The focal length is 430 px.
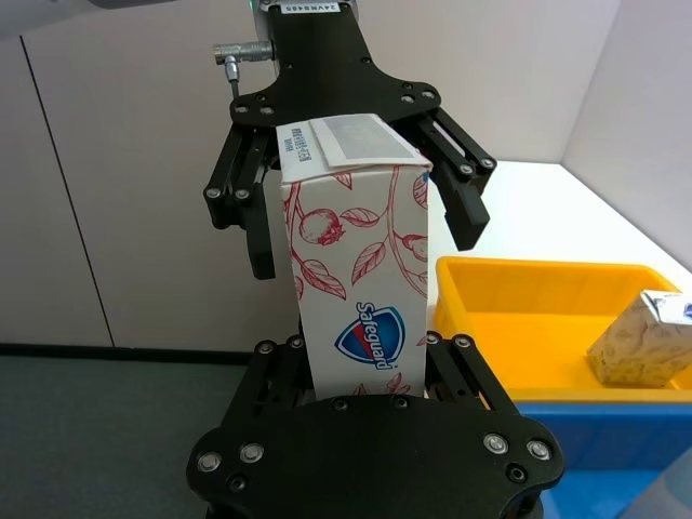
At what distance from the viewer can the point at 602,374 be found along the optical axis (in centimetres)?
37.7

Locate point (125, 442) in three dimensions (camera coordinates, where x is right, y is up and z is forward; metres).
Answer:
(-0.505, -0.422, 0.955)

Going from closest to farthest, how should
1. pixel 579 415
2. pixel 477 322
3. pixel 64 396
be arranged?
pixel 579 415, pixel 477 322, pixel 64 396

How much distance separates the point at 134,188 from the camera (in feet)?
2.84

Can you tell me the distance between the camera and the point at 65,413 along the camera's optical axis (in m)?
1.01

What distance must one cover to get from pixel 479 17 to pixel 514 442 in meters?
0.80

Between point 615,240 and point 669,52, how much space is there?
0.919 feet

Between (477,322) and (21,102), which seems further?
(21,102)

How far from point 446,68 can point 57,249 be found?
913mm

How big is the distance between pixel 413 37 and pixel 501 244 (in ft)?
1.34

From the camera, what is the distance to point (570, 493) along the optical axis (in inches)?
11.52

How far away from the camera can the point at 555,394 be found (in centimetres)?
28.4

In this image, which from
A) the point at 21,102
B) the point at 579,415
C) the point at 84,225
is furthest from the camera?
the point at 84,225

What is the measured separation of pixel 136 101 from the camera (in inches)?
30.27

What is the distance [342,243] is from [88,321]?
3.885 ft

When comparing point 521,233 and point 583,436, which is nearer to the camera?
point 583,436

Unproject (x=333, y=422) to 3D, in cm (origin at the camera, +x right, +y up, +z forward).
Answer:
(-0.4, -4.5, 11.4)

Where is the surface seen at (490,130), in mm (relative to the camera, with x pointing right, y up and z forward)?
(283, 252, 842)

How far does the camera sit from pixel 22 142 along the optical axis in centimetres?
80.7

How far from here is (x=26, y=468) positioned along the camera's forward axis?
904 mm

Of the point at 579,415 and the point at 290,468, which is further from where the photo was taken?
the point at 579,415

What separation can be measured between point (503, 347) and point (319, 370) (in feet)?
1.10

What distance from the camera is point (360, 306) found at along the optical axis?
121 millimetres
